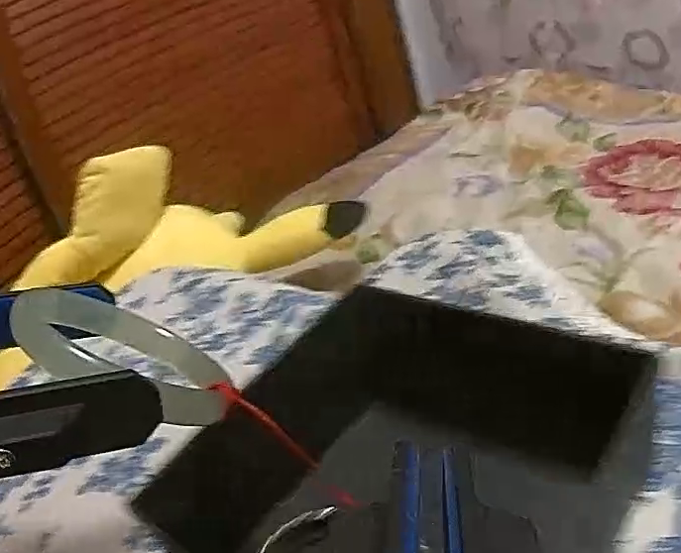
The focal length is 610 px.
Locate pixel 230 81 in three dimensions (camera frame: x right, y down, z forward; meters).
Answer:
(-0.211, -0.360, 1.087)

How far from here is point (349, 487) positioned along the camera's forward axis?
231 millimetres

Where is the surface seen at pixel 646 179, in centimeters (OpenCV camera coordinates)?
(49.9, -16.7, 91.1)

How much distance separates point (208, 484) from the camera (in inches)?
8.16

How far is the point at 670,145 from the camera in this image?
0.98 metres

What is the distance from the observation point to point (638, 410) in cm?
15.0

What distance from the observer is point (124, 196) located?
66.6 cm

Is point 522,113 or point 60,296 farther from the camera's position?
point 522,113

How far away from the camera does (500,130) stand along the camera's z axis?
115.3 centimetres

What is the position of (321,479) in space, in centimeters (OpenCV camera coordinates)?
(-0.9, 8.2, 23.9)

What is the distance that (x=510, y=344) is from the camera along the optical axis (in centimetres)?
20.2

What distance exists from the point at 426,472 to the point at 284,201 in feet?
3.26

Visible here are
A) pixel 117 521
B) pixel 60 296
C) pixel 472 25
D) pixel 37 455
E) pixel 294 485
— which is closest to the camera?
pixel 37 455

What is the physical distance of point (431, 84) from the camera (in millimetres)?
2293

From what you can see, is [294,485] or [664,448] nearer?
[664,448]

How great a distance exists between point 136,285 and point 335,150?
0.92 metres

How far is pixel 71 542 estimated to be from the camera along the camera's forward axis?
10.04 inches

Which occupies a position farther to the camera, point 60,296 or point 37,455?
point 60,296

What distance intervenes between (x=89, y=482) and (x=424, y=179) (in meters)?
0.84

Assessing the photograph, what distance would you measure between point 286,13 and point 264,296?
0.95m

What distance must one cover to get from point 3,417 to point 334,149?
124.3 centimetres

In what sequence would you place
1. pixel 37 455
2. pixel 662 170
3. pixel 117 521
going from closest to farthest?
1. pixel 37 455
2. pixel 117 521
3. pixel 662 170

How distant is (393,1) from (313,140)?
1.11 m
